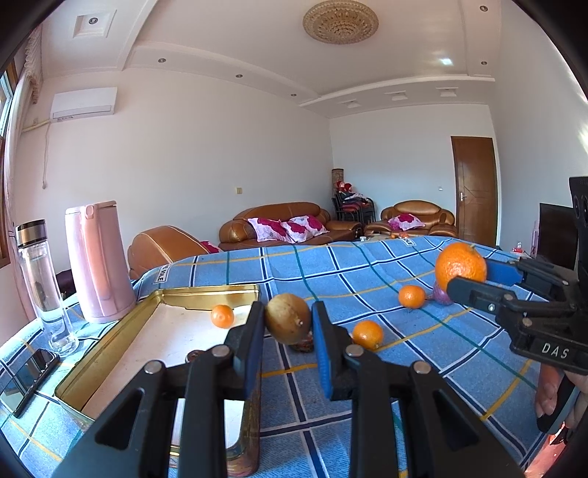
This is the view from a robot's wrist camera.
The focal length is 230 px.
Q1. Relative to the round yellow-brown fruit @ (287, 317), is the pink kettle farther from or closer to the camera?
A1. Farther.

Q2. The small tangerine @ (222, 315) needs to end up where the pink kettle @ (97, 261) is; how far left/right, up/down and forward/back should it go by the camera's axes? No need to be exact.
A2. Left 21 centimeters, up 7 centimeters, back 4 centimeters.

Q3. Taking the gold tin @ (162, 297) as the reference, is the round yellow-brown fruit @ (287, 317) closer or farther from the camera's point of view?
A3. Closer.

